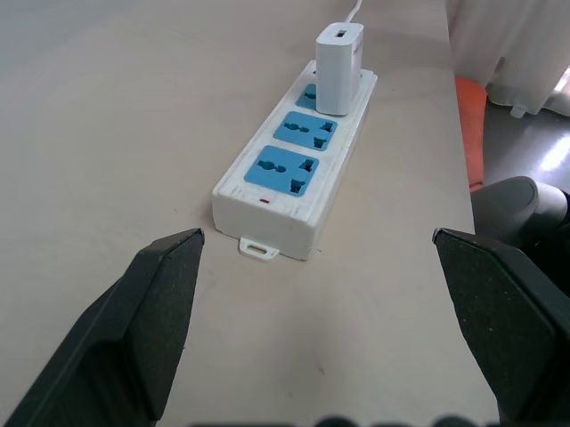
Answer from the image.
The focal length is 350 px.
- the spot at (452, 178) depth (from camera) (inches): 9.3
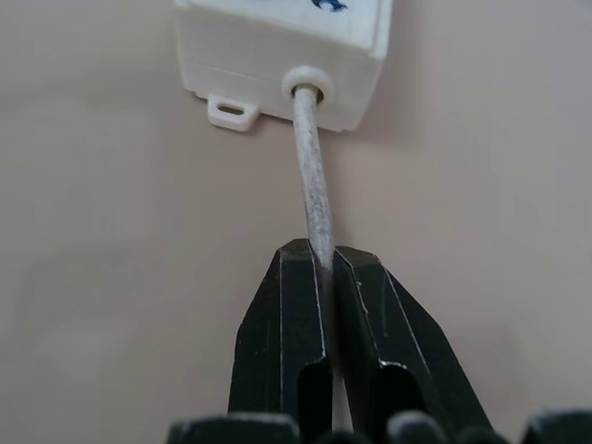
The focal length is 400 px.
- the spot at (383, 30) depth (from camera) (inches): 4.8
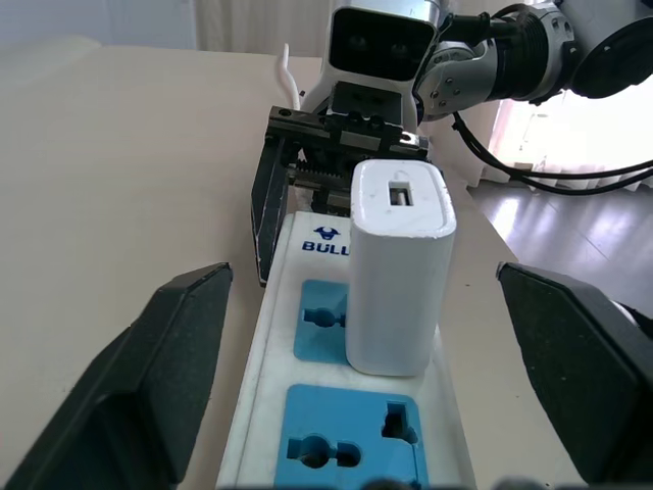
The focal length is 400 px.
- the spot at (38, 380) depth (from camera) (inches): 5.1
